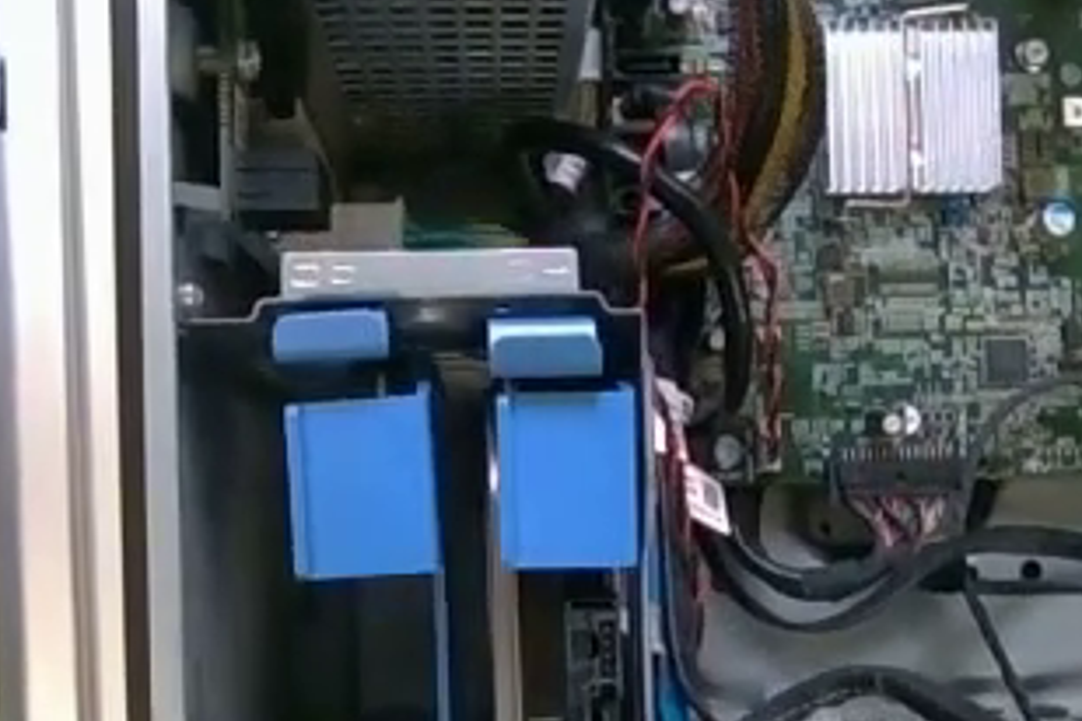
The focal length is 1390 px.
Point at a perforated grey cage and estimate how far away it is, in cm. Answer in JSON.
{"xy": [453, 1], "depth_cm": 23.8}
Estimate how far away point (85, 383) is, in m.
0.350
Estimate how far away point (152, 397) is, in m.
0.194
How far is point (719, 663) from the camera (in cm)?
35.3
